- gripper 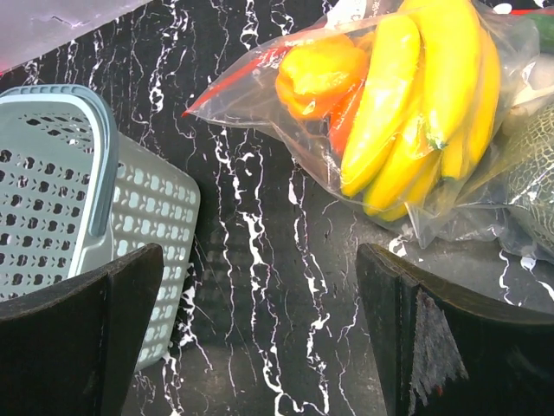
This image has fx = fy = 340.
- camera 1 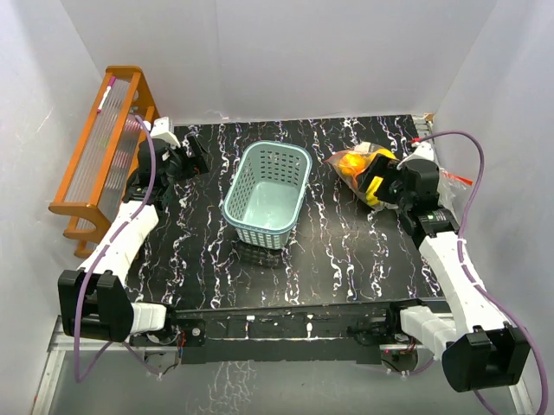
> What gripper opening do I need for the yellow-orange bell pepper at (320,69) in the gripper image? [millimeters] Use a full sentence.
The real width of the yellow-orange bell pepper at (320,69) in the gripper image is roughly 76 millimeters.
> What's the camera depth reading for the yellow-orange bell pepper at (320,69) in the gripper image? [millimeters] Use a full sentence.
Looking through the camera, the yellow-orange bell pepper at (320,69) in the gripper image is about 284 millimeters away.
